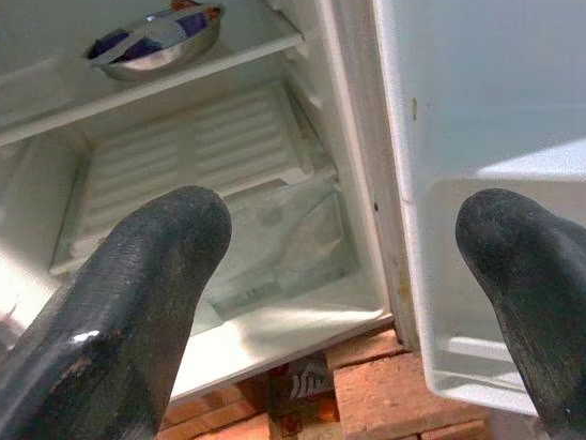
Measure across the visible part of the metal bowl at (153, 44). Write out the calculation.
Real size ≈ 15.0 cm
Opposite edges: (105, 72), (221, 5)
Size in pixels = √((221 - 105)² + (72 - 5)²) = 134 px
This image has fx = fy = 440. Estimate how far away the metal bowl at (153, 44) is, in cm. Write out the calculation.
Depth = focal length × real size / size in pixels = 440 × 15.0 / 134 = 49.3 cm
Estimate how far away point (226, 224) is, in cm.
10.4
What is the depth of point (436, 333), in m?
0.450
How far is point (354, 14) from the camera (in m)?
0.324
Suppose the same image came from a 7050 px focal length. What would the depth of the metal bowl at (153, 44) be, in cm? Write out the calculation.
Depth = focal length × real size / size in pixels = 7050 × 15.0 / 134 = 789.2 cm
